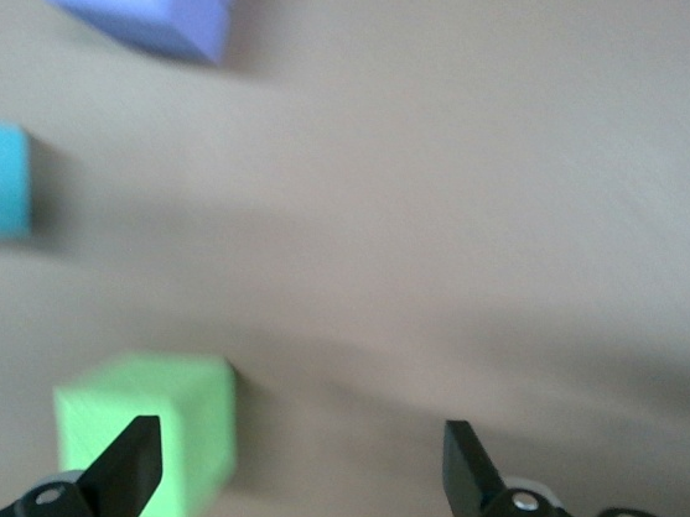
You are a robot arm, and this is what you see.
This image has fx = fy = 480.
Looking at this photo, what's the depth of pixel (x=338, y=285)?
Around 10.0in
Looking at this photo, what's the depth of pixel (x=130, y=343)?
Around 10.8in
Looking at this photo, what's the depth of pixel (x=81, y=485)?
Around 4.4in
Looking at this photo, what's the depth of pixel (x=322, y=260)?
Around 10.0in
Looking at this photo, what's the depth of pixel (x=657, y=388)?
Around 9.4in
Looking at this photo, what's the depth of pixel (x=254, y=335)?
Around 10.3in
